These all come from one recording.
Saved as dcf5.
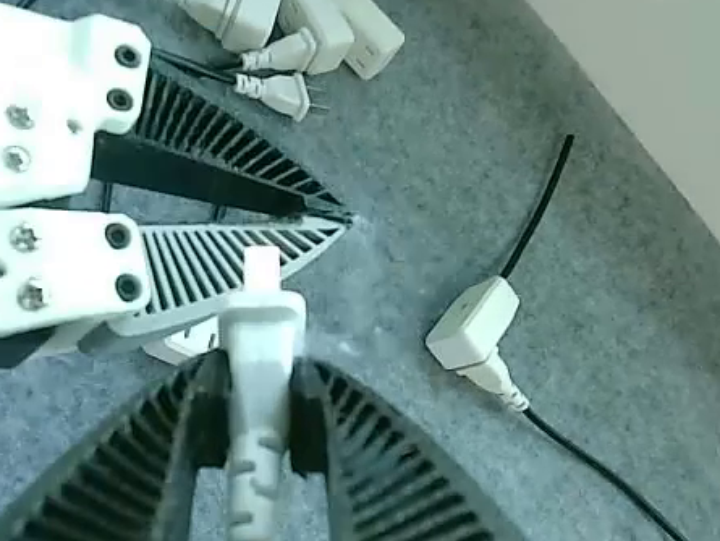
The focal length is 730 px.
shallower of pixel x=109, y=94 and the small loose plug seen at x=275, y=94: Pixel x=109, y=94.
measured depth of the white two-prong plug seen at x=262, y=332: 4.8 inches.
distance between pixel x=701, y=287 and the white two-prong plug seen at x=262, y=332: 16.8 inches.
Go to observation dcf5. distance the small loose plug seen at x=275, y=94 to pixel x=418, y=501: 11.2 inches.
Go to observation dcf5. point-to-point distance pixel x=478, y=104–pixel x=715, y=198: 7.5 inches.
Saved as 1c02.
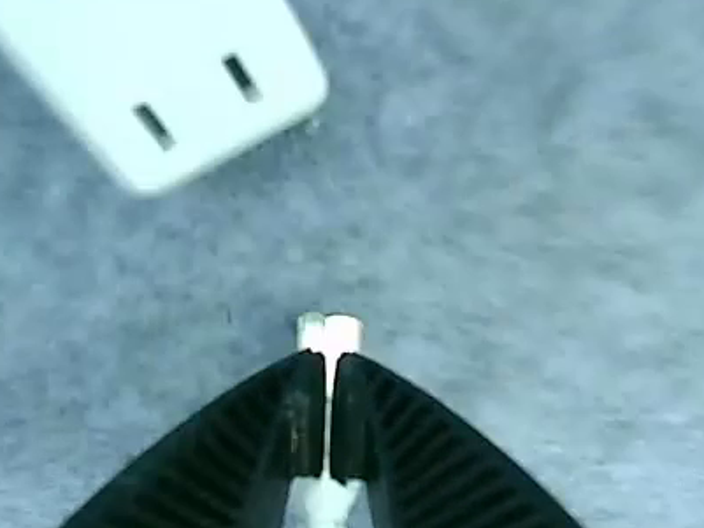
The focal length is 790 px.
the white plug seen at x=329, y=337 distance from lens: 5.9 inches.
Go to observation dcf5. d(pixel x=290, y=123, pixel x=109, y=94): 8.6 inches.
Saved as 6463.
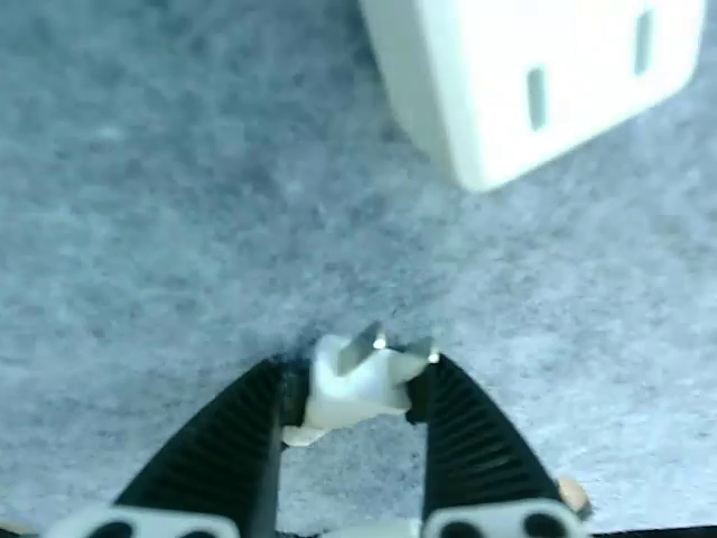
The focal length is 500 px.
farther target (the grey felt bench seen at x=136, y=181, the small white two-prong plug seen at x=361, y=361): The small white two-prong plug.
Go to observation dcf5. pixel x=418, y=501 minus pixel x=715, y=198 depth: -16.2 inches.
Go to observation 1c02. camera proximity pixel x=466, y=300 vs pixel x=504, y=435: Pixel x=466, y=300.
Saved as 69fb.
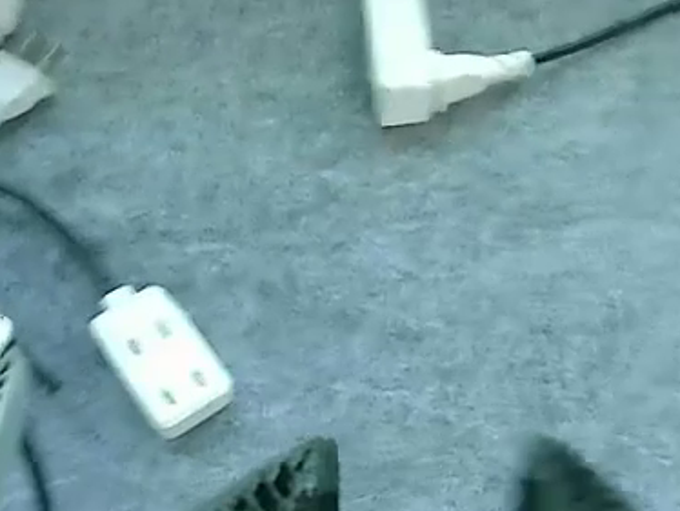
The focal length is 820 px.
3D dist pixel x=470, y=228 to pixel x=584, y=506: 7.9 inches.
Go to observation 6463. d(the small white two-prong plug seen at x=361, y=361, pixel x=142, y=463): 2.8 inches.
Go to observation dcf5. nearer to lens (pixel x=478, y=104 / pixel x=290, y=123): Pixel x=290, y=123.
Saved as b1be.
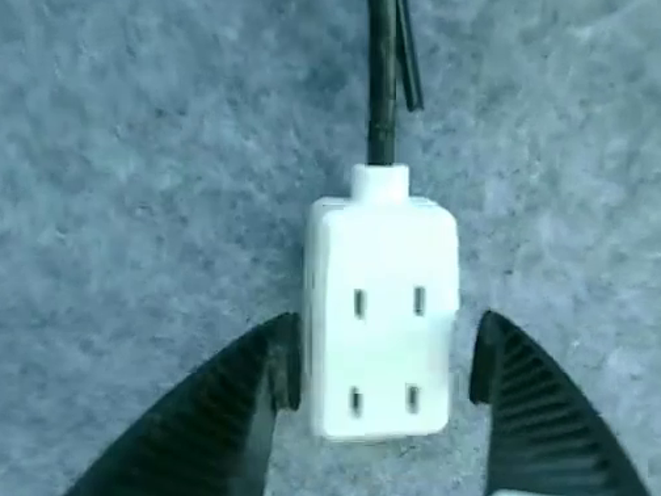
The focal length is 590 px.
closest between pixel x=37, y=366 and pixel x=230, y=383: Pixel x=230, y=383.
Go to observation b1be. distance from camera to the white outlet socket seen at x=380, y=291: 4.3 inches.
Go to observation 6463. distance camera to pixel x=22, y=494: 5.5 inches.
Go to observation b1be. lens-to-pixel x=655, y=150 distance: 5.1 inches.
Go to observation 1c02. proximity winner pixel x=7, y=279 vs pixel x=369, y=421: Pixel x=369, y=421.
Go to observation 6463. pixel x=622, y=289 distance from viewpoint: 4.8 inches.
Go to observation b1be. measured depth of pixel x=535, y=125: 5.1 inches.
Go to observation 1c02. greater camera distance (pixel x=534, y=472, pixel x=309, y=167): Pixel x=534, y=472.
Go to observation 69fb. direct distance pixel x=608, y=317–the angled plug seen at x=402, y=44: 4.8 inches.
